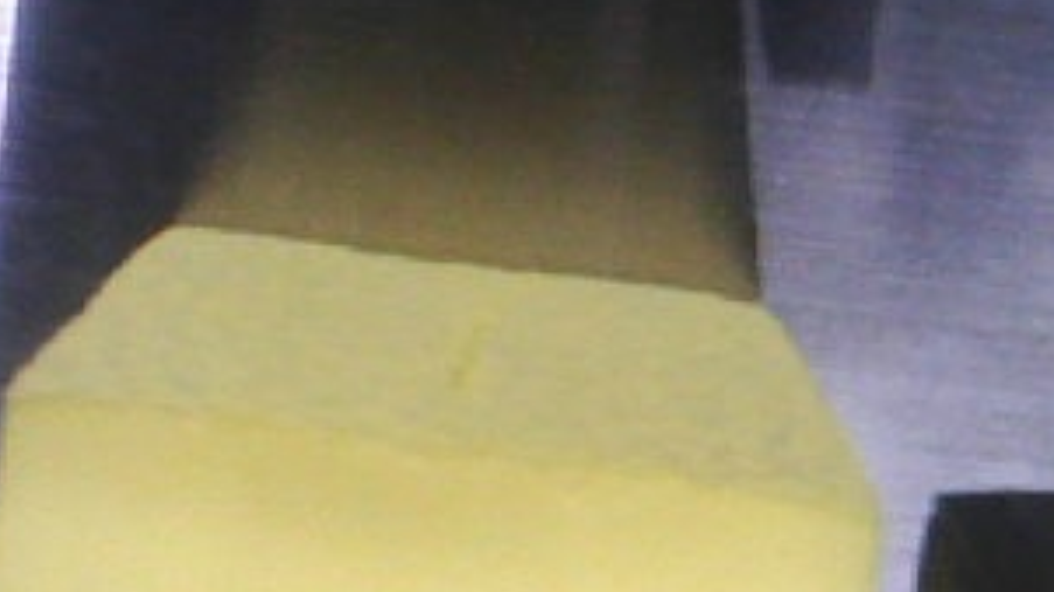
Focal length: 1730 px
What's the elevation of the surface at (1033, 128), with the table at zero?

The surface at (1033, 128) is 0.0cm above the table.

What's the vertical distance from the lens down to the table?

The camera is 16.2cm above the table.

